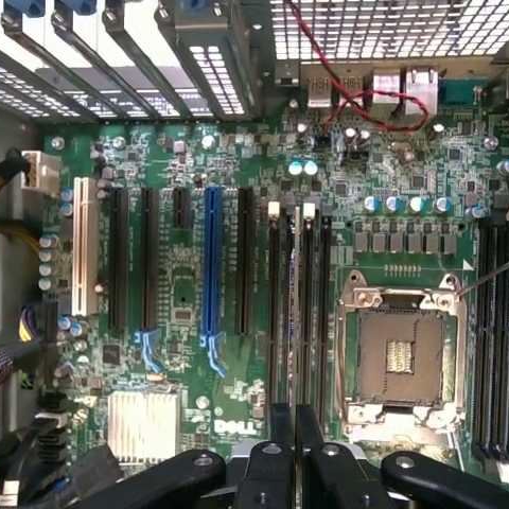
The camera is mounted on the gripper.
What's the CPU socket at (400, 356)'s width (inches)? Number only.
3.1

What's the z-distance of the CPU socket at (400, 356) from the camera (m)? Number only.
0.254

